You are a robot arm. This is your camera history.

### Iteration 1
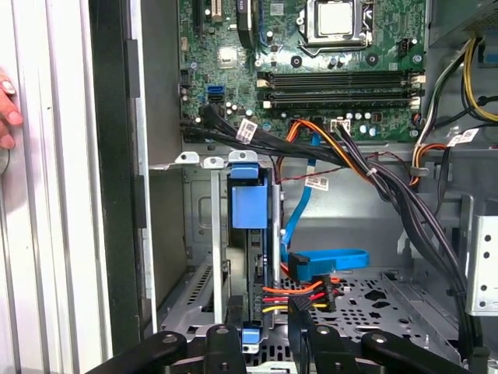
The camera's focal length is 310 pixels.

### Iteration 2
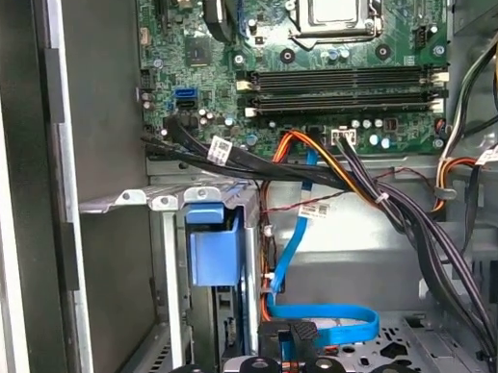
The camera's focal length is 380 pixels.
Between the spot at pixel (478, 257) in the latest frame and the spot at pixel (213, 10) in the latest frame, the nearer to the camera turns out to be the spot at pixel (213, 10) in the latest frame.
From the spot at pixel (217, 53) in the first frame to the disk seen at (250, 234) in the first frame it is 21.0 cm.
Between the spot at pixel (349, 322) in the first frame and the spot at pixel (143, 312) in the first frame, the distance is 16.8 cm.
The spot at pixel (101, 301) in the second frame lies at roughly 23.7 cm from the camera.
